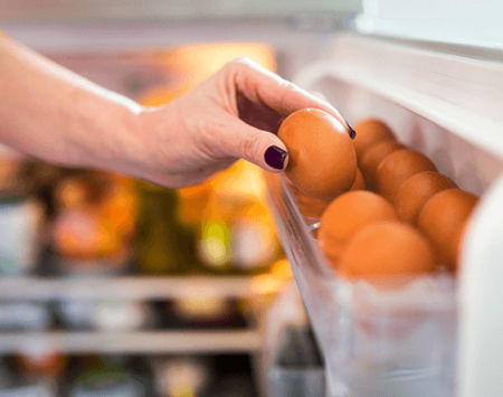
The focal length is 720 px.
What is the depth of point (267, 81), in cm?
44.7
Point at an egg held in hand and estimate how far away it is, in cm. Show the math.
Position in the image: (319, 153)
Opposite edges: (299, 111), (337, 196)
Span in pixels = √((337 - 299)² + (196 - 111)²) = 93 px
Physical span ≈ 5.1 cm
Distance = focal length · physical span / span in pixels = 720 · 5.1 / 93 = 39.5 cm
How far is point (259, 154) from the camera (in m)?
0.398
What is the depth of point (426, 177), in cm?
38.0
